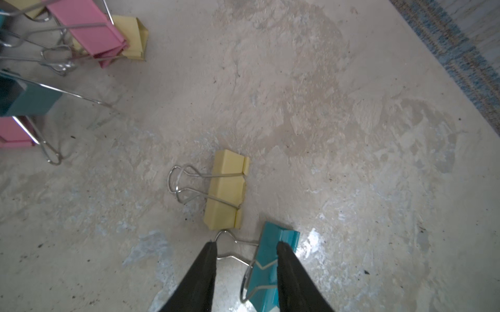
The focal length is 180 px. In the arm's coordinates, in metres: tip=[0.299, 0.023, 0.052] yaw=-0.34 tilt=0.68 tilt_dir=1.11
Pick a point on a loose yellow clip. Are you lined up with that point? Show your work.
Loose yellow clip: pixel (227, 195)
Where the gripper would land if lowered vertically: (242, 236)
Error right in the image ≈ -0.013 m
Error up in the image ≈ 0.029 m
Image right, in the arm's axes = (cos(yaw), sin(yaw)) = (cos(-0.34), sin(-0.34)) = (0.943, -0.333)
Image up, in the arm's axes = (-sin(yaw), cos(yaw)) = (0.333, 0.943)
Move = error right * image right + error up * image up = -0.013 * (0.943, -0.333) + 0.029 * (0.333, 0.943) = (-0.003, 0.032) m
Goal = tip + move = (0.299, 0.023) + (-0.003, 0.032) = (0.296, 0.055) m
Length of the move = sqrt((-0.003)^2 + 0.032^2) = 0.032 m
Lined up (within 0.02 m)? 0.032 >= 0.02, so no
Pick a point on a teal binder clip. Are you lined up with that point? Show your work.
Teal binder clip: pixel (270, 259)
Where the gripper would land if lowered vertically: (242, 236)
Error right in the image ≈ 0.019 m
Error up in the image ≈ -0.011 m
Image right, in the arm's axes = (cos(yaw), sin(yaw)) = (cos(-0.34), sin(-0.34)) = (0.943, -0.333)
Image up, in the arm's axes = (-sin(yaw), cos(yaw)) = (0.333, 0.943)
Move = error right * image right + error up * image up = 0.019 * (0.943, -0.333) + (-0.011) * (0.333, 0.943) = (0.014, -0.017) m
Goal = tip + move = (0.299, 0.023) + (0.014, -0.017) = (0.313, 0.006) m
Length of the move = sqrt(0.014^2 + (-0.017)^2) = 0.022 m
Lined up (within 0.02 m)? 0.022 >= 0.02, so no
